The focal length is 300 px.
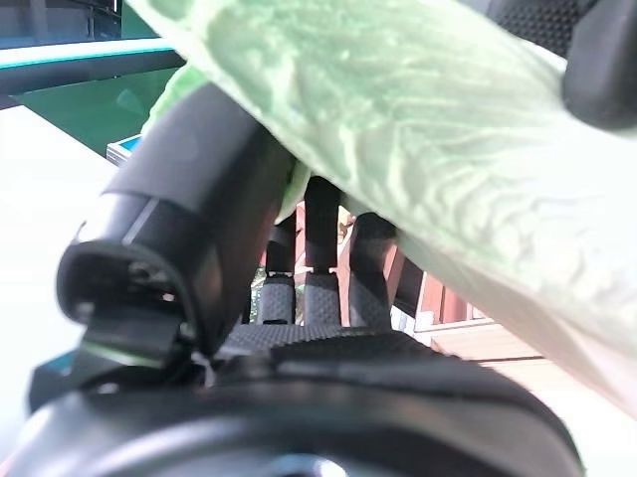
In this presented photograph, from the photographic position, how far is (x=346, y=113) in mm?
76

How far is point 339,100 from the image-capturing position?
76 millimetres

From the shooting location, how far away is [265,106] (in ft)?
0.246

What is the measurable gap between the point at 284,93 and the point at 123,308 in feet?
0.199

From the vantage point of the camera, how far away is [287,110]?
75mm

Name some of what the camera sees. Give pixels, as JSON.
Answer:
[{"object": "cabbage leaves", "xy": [418, 128]}]

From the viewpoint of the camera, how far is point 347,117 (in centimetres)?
7.6

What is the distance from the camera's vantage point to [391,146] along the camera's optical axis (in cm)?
7.6

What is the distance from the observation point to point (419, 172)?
77 mm

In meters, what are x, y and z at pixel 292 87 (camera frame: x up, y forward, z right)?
(0.037, 0.074, -0.001)

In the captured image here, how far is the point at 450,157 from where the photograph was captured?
7.7cm

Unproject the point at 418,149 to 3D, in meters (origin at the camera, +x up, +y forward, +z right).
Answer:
(0.023, 0.076, 0.032)
